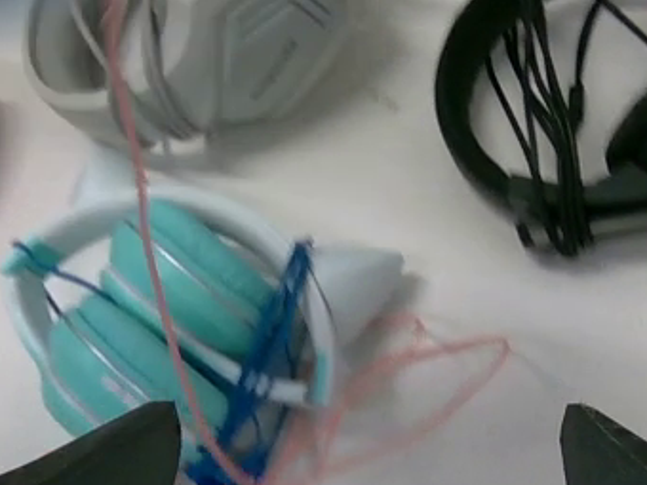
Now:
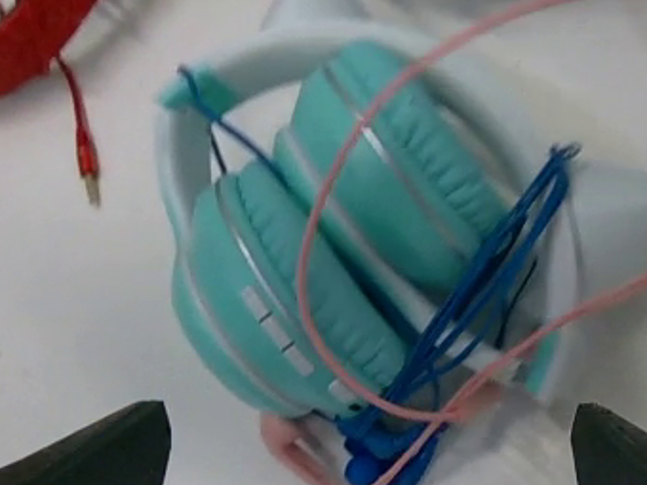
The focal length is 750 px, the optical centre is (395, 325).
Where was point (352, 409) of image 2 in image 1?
[200, 452]
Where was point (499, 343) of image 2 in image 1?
[293, 377]
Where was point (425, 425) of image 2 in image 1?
[257, 450]
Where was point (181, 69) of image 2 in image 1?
[16, 243]
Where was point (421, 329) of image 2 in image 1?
[235, 382]
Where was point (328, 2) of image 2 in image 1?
[118, 182]
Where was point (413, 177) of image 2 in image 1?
[205, 279]
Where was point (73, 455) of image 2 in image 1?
on the gripper
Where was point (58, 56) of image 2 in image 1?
out of view
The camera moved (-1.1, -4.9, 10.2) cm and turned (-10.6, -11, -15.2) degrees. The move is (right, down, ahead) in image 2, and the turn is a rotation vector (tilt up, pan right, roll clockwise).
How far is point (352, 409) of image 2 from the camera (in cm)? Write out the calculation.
Same point in image 1: (200, 452)
Lens distortion: small
With the camera's turn undone = (200, 452) rotated by (10.6, 11, 15.2) degrees = (341, 277)
Parallax in y = 277 − 409 = -132 px
Pixels from centre = 277 − 325 = -48 px
Depth = (focal length × move down − pixels from centre × move ahead) / parallax = (750 × (-4.9) − (-48) × 10.2) / (-132) = (-3675 − (-489.6)) / (-132) = -3185.4 / (-132) = 24.1 cm
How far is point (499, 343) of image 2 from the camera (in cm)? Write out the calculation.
Same point in image 1: (293, 377)
Lens distortion: small
With the camera's turn undone = (293, 377) rotated by (10.6, 11, 15.2) degrees = (445, 230)
Parallax in y = 230 − 343 = -113 px
Pixels from centre = 230 − 325 = -95 px
Depth = (focal length × move down − pixels from centre × move ahead) / parallax = (750 × (-4.9) − (-95) × 10.2) / (-113) = (-3675 − (-969)) / (-113) = -2706 / (-113) = 23.9 cm
